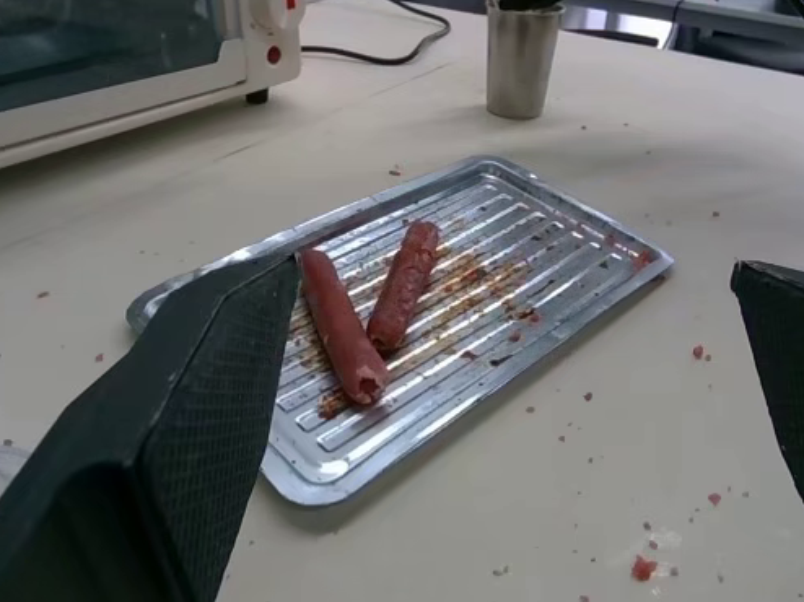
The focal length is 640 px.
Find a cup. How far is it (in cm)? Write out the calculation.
Pixel: (523, 57)
Opposite edges: (522, 119), (525, 12)
Size in pixels = √((525 − 522)² + (119 − 12)²) = 107 px
Real size ≈ 8.6 cm
Distance = focal length × real size / size in pixels = 640 × 8.6 / 107 = 51.4 cm
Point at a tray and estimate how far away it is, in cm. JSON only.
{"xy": [490, 287], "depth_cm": 30.1}
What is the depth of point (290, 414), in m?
0.223
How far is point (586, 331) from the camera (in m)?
0.278
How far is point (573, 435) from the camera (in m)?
0.227
